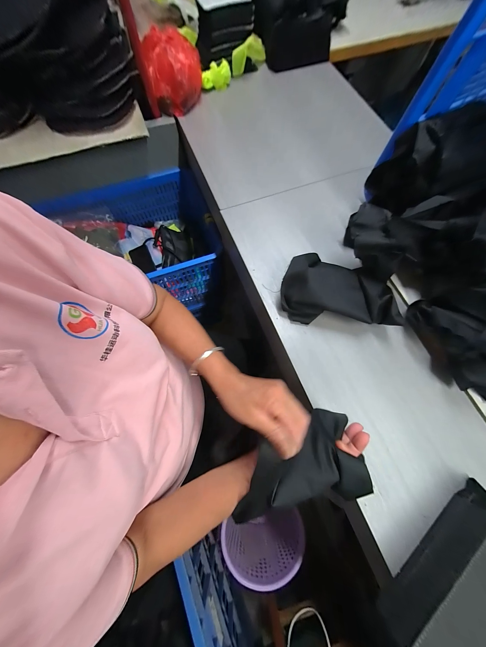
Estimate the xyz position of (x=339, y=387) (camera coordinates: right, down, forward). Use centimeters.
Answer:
(19.4, 12.8, 43.1)

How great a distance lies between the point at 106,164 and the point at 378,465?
1114 millimetres

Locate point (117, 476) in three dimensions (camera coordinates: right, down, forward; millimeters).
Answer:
(-130, 159, 224)

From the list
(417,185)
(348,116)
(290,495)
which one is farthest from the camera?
(348,116)

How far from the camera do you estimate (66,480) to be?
17.7cm

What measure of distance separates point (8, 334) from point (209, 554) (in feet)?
3.15

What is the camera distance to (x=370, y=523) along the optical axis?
0.35m

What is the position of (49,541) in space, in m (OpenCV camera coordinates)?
(-0.146, 0.165, 0.162)

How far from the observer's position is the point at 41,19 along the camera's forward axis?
497 millimetres

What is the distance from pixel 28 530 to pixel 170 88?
94.6 cm

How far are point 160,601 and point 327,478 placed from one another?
38.98 inches

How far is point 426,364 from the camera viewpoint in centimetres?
43.9

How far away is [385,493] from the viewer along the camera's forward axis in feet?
1.20

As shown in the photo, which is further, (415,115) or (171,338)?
(415,115)

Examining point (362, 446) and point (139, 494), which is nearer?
point (139, 494)

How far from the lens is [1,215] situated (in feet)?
0.54

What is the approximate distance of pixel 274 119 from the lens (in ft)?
2.43

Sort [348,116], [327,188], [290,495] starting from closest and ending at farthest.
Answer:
[290,495] → [327,188] → [348,116]

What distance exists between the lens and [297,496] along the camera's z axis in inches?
10.10

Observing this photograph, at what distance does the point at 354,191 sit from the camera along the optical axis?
532mm

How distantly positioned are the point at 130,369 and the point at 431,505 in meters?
0.53

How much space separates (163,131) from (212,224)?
0.30 m

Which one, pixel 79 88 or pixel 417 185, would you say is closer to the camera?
pixel 417 185
